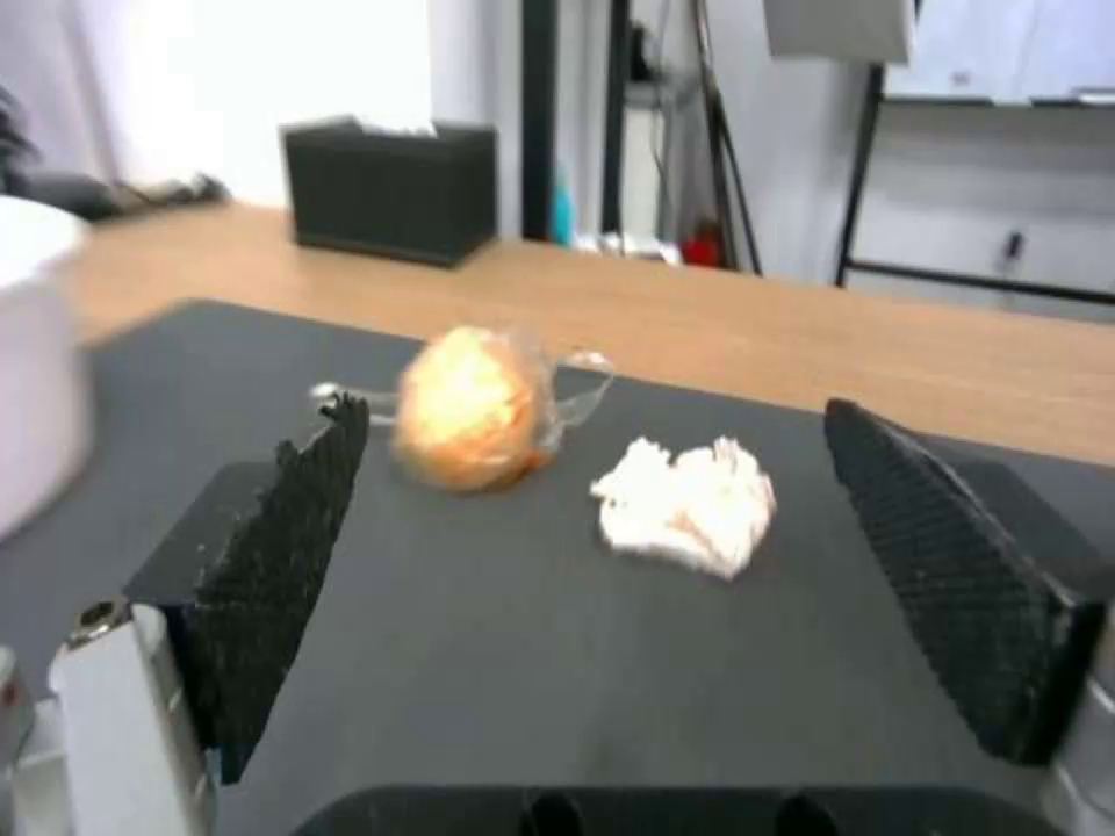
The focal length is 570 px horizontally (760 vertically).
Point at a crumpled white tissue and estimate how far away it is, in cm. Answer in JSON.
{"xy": [688, 520], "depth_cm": 26.6}
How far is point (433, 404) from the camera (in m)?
0.287
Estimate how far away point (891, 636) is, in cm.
23.9
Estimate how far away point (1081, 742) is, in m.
0.072
